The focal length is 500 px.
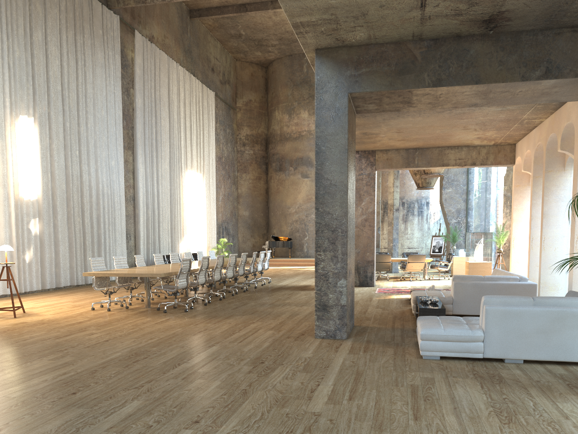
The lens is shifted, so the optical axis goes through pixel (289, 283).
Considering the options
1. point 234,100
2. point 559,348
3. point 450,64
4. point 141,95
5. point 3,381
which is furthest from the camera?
point 234,100

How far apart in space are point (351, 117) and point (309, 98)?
21.9 metres

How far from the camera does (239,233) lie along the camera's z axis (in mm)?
29249

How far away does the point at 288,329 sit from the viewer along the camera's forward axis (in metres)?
7.57

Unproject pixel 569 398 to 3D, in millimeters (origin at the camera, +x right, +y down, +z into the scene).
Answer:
(2387, 974, 4225)

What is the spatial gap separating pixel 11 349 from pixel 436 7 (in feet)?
21.0

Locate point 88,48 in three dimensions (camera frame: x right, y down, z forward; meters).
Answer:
(-5.96, -7.00, 14.74)

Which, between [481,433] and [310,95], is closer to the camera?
[481,433]

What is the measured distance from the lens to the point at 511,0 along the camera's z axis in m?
5.21

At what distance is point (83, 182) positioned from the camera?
1455 cm

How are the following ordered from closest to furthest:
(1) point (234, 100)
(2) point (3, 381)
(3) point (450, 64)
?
(2) point (3, 381) < (3) point (450, 64) < (1) point (234, 100)

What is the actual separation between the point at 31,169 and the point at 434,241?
1685 centimetres

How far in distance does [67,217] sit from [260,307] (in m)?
7.33

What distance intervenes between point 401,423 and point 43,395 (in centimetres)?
307

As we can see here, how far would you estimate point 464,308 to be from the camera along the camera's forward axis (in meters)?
8.63

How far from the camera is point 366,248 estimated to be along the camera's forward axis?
1421 cm

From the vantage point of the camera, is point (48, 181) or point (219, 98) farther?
point (219, 98)

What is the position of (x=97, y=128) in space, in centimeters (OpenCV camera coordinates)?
(-589, -477, 1524)

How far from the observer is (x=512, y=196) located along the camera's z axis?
13379 millimetres

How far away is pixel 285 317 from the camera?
8.67 metres

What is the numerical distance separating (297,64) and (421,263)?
1655 centimetres

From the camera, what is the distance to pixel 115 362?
5542 millimetres

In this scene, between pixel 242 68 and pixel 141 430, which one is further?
pixel 242 68
